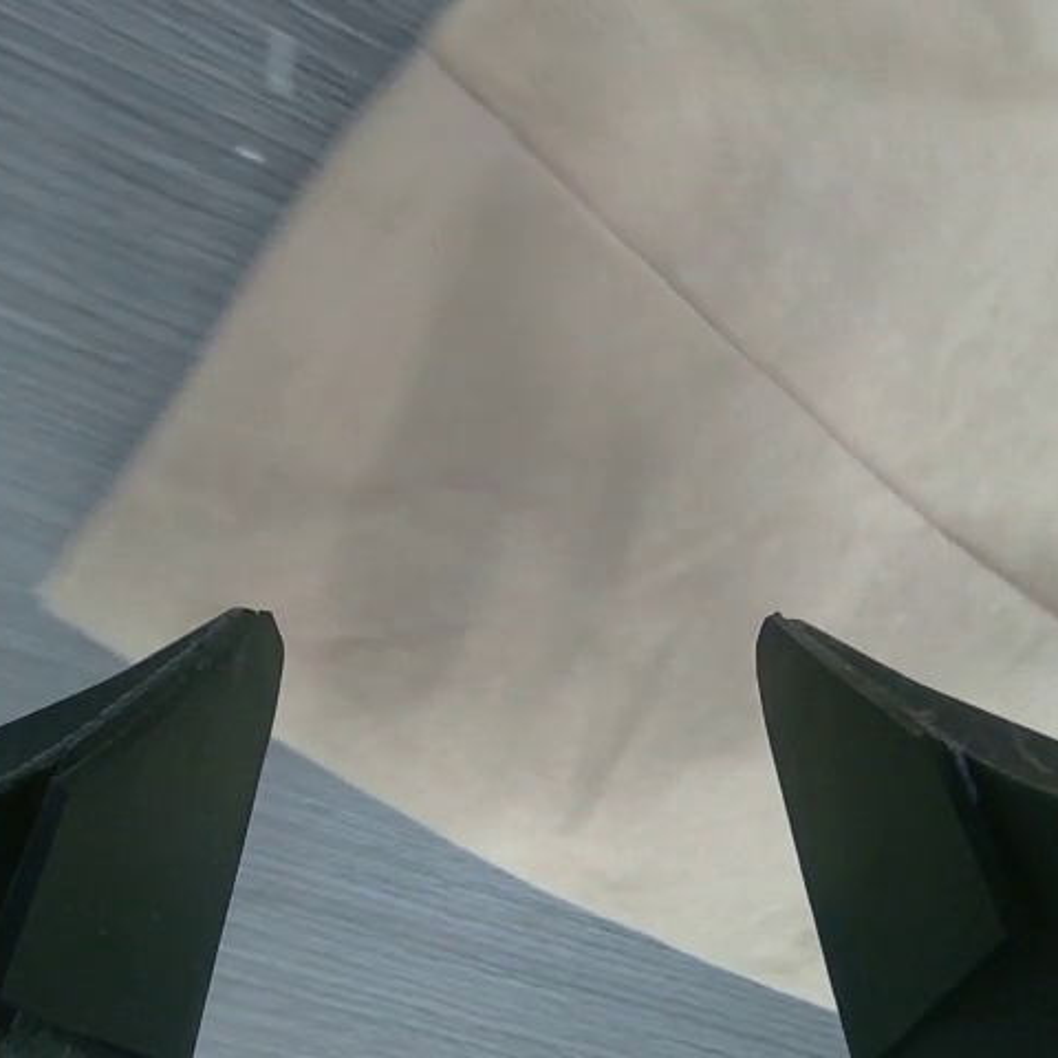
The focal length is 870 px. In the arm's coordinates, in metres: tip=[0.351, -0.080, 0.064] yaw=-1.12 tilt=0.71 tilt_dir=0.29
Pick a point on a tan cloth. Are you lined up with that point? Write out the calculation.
Tan cloth: pixel (679, 320)
Where the gripper would land if lowered straight down: (492, 579)
Error right in the picture ≈ 0.040 m
Error up in the picture ≈ 0.056 m
Picture right, in the arm's axes = (cos(yaw), sin(yaw)) = (cos(-1.12), sin(-1.12)) = (0.436, -0.900)
Picture up, in the arm's axes = (-sin(yaw), cos(yaw)) = (0.900, 0.436)
Move = error right · picture right + error up · picture up = 0.040 · (0.436, -0.900) + 0.056 · (0.900, 0.436) = (0.068, -0.012) m
Goal = tip + move = (0.351, -0.080) + (0.068, -0.012) = (0.419, -0.092) m
Length of the move = √(0.068² + (-0.012)²) = 0.069 m
Lined up (within 0.02 m)? 0.069 ≥ 0.02, so no
